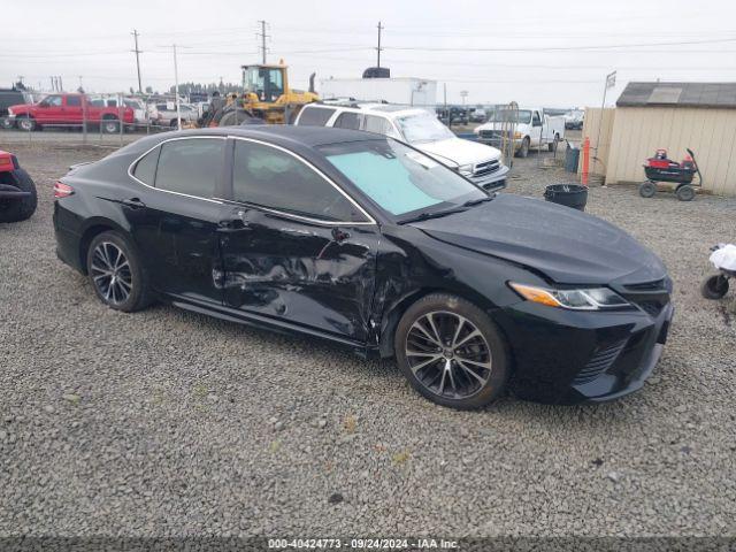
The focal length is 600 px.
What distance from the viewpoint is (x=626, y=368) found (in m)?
3.34

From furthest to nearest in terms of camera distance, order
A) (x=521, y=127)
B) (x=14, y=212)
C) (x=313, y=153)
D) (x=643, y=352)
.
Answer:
(x=521, y=127), (x=14, y=212), (x=313, y=153), (x=643, y=352)

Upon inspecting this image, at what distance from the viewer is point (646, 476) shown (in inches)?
119

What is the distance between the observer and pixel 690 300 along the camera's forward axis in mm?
5566

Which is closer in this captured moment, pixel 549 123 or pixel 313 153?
pixel 313 153

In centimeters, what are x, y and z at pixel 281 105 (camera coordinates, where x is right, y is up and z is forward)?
(-289, 569, 2000)

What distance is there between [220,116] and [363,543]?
19041mm

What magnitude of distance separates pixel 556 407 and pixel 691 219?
780 centimetres

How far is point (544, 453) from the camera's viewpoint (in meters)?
3.19

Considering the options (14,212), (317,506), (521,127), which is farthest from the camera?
(521,127)

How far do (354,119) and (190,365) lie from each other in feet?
25.5

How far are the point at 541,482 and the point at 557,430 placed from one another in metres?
0.51

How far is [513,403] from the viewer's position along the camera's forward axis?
367cm

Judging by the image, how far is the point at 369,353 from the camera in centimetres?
379

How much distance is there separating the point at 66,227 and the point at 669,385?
4.87 metres

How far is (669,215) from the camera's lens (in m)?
10.3

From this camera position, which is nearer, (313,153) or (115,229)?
(313,153)

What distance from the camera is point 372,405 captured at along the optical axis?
144 inches

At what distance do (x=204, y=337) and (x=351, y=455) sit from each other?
6.21 feet

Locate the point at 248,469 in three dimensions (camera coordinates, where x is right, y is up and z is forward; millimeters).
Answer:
(-605, -985, 3053)

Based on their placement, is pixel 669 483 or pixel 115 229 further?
pixel 115 229

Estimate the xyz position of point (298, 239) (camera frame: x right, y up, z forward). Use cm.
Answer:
(-45, 23, 388)

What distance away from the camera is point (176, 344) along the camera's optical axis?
4461 mm
